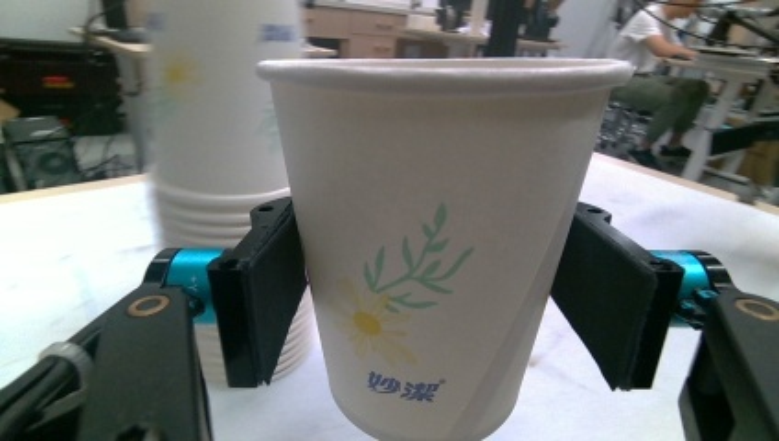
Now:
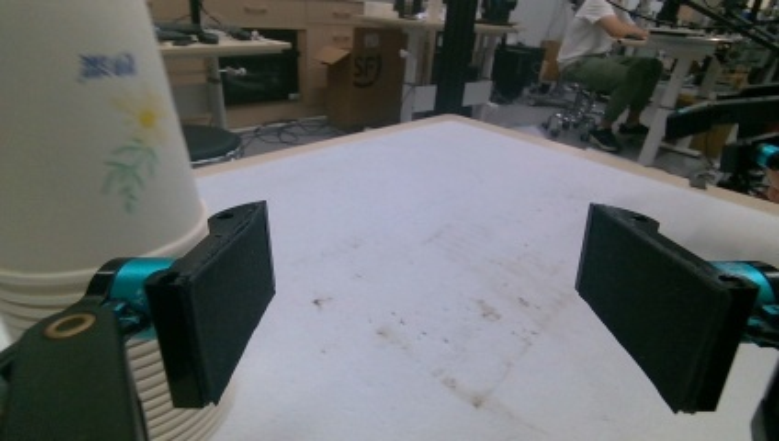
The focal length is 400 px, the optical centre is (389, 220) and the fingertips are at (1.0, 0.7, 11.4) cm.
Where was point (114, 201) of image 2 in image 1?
[263, 141]
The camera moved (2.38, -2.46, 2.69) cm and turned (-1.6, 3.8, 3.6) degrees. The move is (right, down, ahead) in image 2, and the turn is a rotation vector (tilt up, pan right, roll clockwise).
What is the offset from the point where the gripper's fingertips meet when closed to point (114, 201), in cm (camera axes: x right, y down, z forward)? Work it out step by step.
Match in image 1: (263, 141)
Lens distortion: small
With the camera's turn undone = (263, 141) rotated by (1.6, -3.8, -3.6) degrees = (227, 136)
Disparity in x = 227 - 114 = 113 px
Pixels from centre = 227 - 389 = -162 px
Depth = (focal length · move right - pixels from centre · move ahead) / disparity = (400 · 2.38 - (-162) · 2.69) / 113 = (952 - (-435.78)) / 113 = 1387.78 / 113 = 12.3 cm
Right of the camera = (x - centre x) · depth / focal length = (114 - 389) · 12.3 / 400 = -8.5 cm
Down from the camera = (y - centre y) · depth / focal length = (201 - 220) · 12.3 / 400 = -0.6 cm
From the fingertips = (right, down, depth) - fingertips = (-8.5, -0.6, 12.3) - (1.0, 0.7, 11.4) = (-9.5, -1.3, 0.9) cm
If I closed now, would that point be between the fingertips? no
